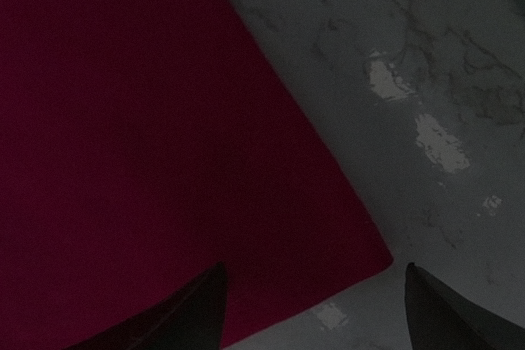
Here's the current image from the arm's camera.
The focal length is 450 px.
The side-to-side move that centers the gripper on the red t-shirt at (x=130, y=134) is 0.058 m to the left.
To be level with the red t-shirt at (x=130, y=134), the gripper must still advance 0.029 m.
